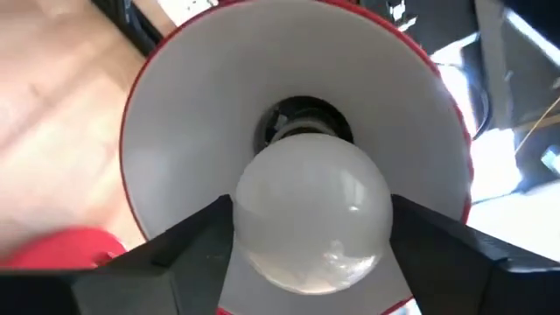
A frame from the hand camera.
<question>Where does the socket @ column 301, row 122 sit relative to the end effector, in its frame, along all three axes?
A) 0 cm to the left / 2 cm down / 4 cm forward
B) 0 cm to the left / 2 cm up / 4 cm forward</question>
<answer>B</answer>
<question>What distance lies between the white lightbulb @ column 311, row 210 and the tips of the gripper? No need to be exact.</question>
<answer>2 cm.</answer>
